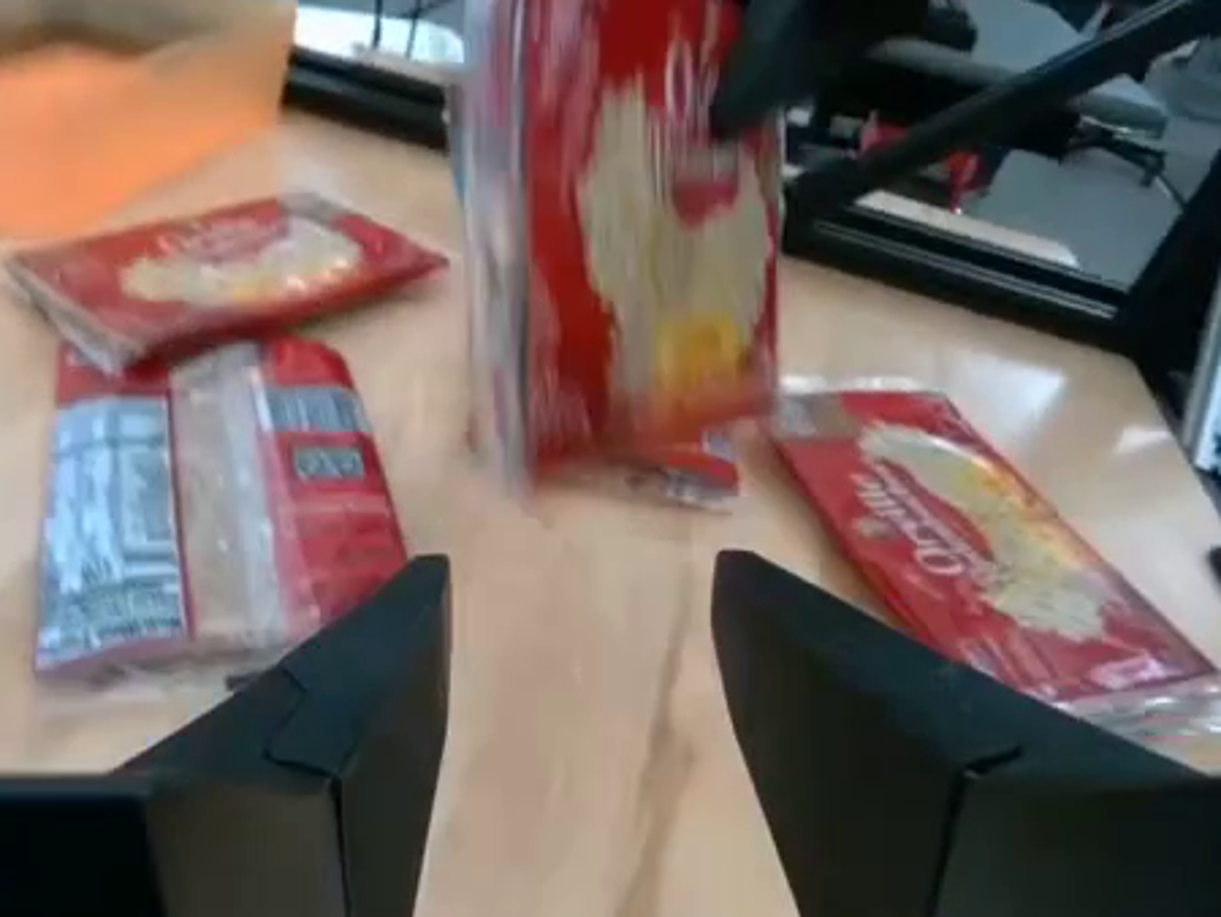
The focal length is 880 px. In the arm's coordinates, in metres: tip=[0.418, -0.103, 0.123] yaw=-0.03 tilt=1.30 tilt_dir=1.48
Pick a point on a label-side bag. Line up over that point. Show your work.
Label-side bag: at (978, 565)
Going straight down, the gripper lands: below the picture
Gap right in the picture ≈ 0.187 m
Gap up in the picture ≈ 0.153 m
Picture right, in the arm's axes = (cos(yaw), sin(yaw)) = (cos(-0.03), sin(-0.03)) = (1.000, -0.030)
Picture up, in the arm's axes = (-sin(yaw), cos(yaw)) = (0.030, 1.000)
Move = gap right × picture right + gap up × picture up = 0.187 × (1.000, -0.030) + 0.153 × (0.030, 1.000) = (0.192, 0.147) m
Target = tip + move = (0.418, -0.103) + (0.192, 0.147) = (0.610, 0.044) m
Length of the move = √(0.192² + 0.147²) = 0.242 m
Lined up to begin with (within 0.02 m)? 0.242 ≥ 0.02, so no
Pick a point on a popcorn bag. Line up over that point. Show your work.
Popcorn bag: at (153, 291)
Going straight down, the gripper lands: below the picture
Gap right in the picture ≈ -0.130 m
Gap up in the picture ≈ 0.246 m
Picture right, in the arm's axes = (cos(yaw), sin(yaw)) = (cos(-0.03), sin(-0.03)) = (1.000, -0.030)
Picture up, in the arm's axes = (-sin(yaw), cos(yaw)) = (0.030, 1.000)
Move = gap right × picture right + gap up × picture up = -0.130 × (1.000, -0.030) + 0.246 × (0.030, 1.000) = (-0.123, 0.250) m
Target = tip + move = (0.418, -0.103) + (-0.123, 0.250) = (0.295, 0.147) m
Length of the move = √((-0.123)² + 0.250²) = 0.279 m
Lined up to begin with (within 0.02 m)? 0.279 ≥ 0.02, so no
